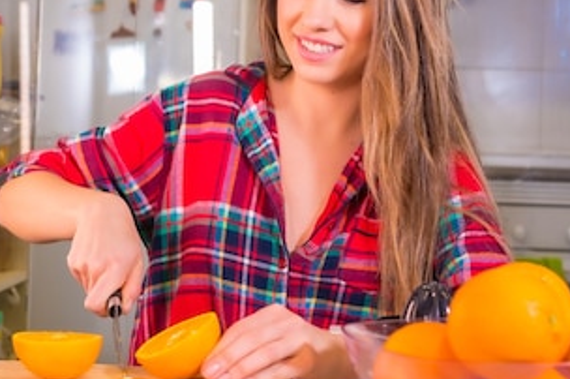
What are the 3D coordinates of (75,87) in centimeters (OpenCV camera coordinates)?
(-45, -22, 262)

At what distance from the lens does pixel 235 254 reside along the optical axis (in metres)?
1.50

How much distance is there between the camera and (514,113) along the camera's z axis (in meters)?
2.63

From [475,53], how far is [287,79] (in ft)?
4.33

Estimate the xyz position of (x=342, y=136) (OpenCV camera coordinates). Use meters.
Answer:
(0.07, -0.07, 1.57)

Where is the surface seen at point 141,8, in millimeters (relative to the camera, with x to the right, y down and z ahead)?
(-311, -392, 2628)

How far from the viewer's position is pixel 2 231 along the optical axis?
263 centimetres

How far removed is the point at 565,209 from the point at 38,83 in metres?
1.16

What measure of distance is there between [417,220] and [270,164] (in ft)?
0.68

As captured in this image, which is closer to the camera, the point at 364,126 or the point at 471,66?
the point at 364,126

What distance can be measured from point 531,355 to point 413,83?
77 centimetres

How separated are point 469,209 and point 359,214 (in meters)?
0.13

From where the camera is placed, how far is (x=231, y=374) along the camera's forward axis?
103 cm

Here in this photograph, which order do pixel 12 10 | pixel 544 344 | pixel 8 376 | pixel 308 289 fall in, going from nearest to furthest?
pixel 544 344 < pixel 8 376 < pixel 308 289 < pixel 12 10

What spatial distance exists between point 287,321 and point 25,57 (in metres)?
1.65

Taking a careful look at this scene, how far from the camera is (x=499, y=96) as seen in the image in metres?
2.73

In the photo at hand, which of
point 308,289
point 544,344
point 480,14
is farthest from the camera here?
point 480,14

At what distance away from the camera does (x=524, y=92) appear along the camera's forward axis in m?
2.65

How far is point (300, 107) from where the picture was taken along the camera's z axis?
158cm

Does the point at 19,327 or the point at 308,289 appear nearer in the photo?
the point at 308,289

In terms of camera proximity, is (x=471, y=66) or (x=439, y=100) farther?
(x=471, y=66)

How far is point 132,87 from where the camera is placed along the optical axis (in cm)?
263

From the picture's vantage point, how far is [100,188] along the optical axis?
60.2 inches
